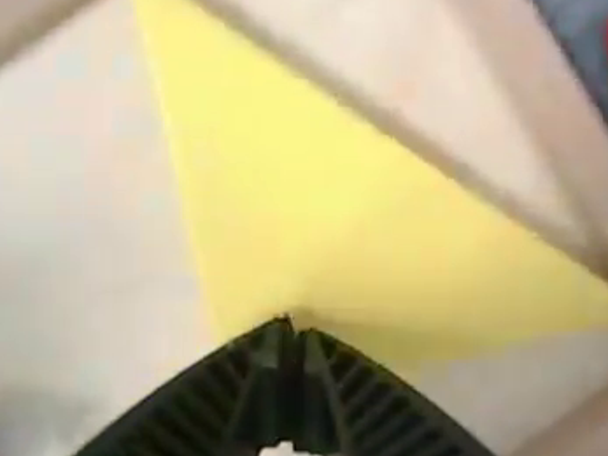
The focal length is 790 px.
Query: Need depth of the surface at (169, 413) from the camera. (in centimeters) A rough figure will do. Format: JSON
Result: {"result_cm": 10}
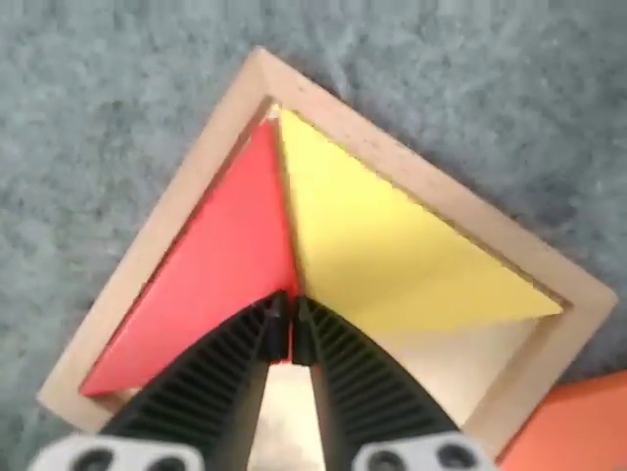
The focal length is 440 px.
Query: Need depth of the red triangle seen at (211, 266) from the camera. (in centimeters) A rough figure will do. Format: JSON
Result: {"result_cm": 13}
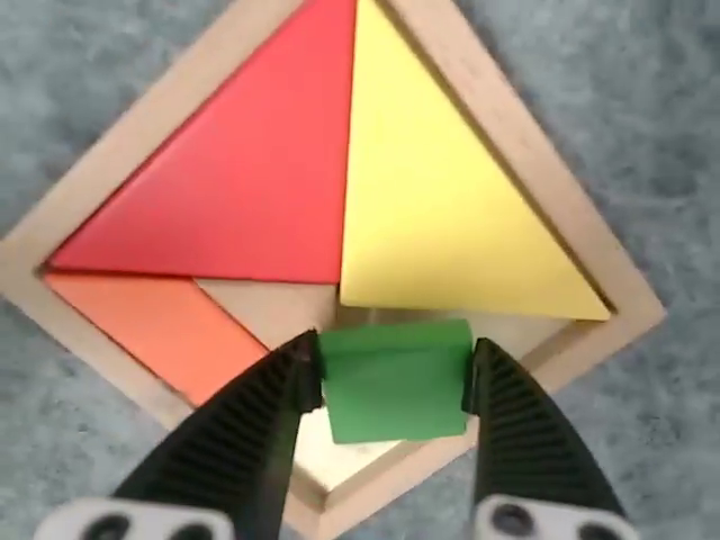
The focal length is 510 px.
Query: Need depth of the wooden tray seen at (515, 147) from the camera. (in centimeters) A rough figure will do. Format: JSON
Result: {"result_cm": 11}
